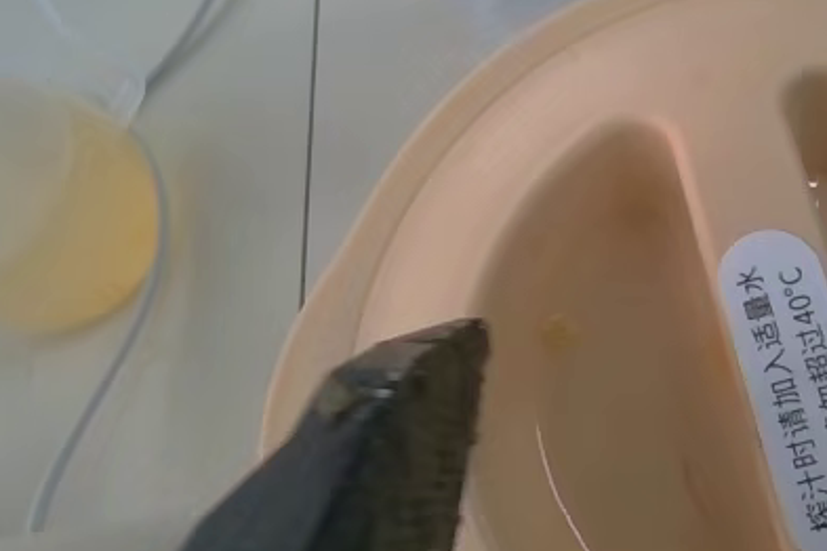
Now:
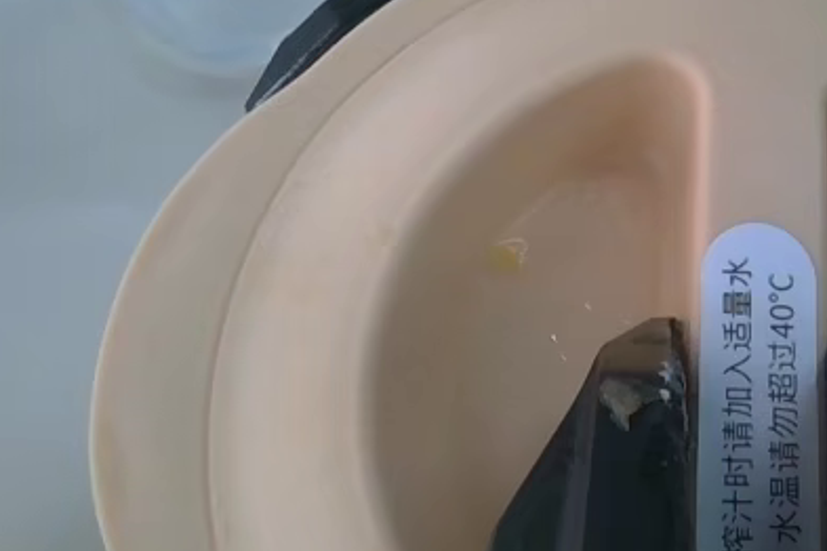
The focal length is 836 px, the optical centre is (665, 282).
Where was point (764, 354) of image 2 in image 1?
moved
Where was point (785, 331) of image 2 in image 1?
moved
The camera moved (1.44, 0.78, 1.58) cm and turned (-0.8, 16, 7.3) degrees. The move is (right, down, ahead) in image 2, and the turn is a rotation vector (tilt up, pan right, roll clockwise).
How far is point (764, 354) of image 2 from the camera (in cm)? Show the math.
Same point in image 1: it moved, so can't triangulate
Estimated depth ≈ 9.2 cm
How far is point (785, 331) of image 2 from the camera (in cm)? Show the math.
Same point in image 1: it moved, so can't triangulate
Estimated depth ≈ 9.4 cm
